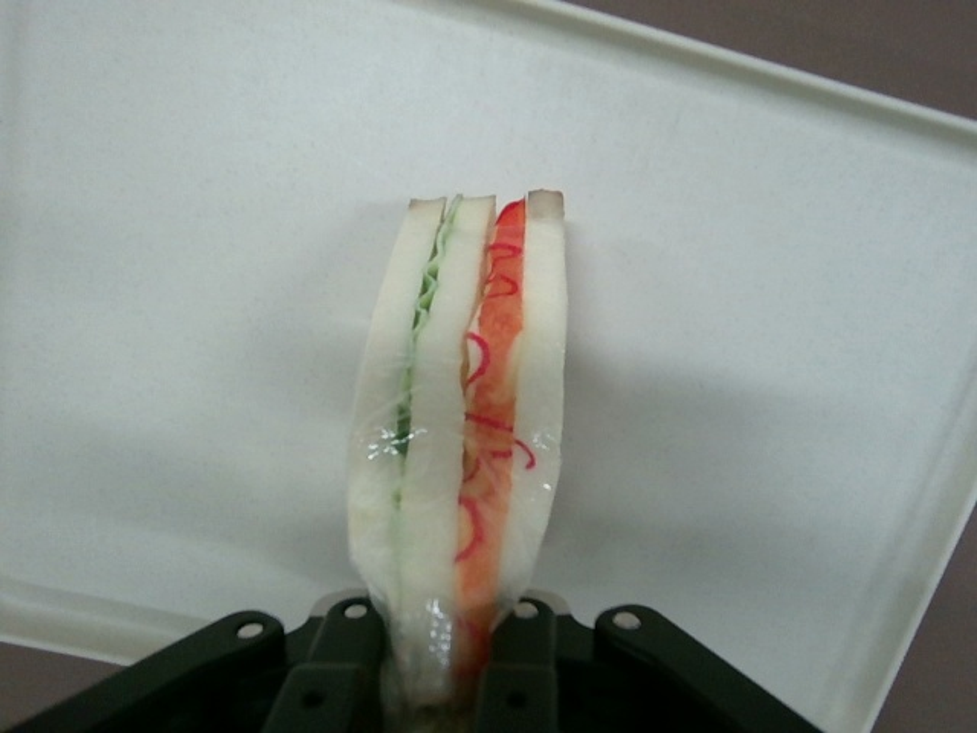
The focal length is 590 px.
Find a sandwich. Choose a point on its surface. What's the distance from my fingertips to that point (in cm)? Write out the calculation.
Where the fingertips would meet: at (448, 564), depth ≈ 16.3 cm
Sandwich: at (461, 443), depth ≈ 11.8 cm
Ahead = object depth - fingertip depth = 11.8 - 16.3 = -4.5 cm
Right of the fingertips ≈ 0.6 cm
Down from the fingertips ≈ -3.9 cm
Total distance = √(ahead² + right² + down²) = √((-4.5)² + 0.6² + (-3.9)²) = 6.0 cm
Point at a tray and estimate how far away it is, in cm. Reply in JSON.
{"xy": [183, 277], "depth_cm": 20.8}
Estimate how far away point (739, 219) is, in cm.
20.6
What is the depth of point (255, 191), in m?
0.20
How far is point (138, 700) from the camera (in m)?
0.09
